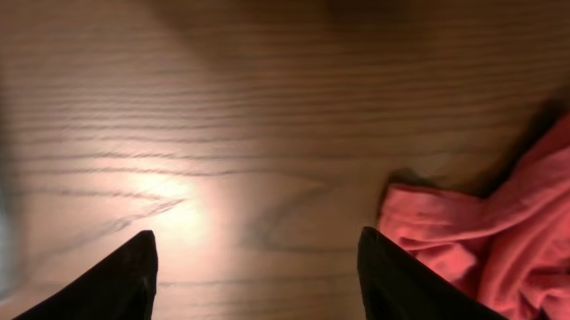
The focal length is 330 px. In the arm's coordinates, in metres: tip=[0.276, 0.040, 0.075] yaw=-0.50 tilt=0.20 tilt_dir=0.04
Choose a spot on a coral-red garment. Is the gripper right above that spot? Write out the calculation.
Coral-red garment: at (499, 243)
Where the gripper would land: (227, 147)
Error right in the picture ~ 0.170 m
Error up in the picture ~ -0.069 m
Picture right, in the arm's axes = (cos(yaw), sin(yaw)) = (cos(-0.50), sin(-0.50)) = (0.878, -0.479)
Picture up, in the arm's axes = (-sin(yaw), cos(yaw)) = (0.479, 0.878)
Move = error right * picture right + error up * picture up = 0.170 * (0.878, -0.479) + (-0.069) * (0.479, 0.878) = (0.116, -0.142) m
Goal = tip + move = (0.276, 0.040) + (0.116, -0.142) = (0.392, -0.102) m
Distance to move = sqrt(0.116**2 + (-0.142)**2) = 0.183 m
Lined up (within 0.02 m)? 0.183 >= 0.02, so no
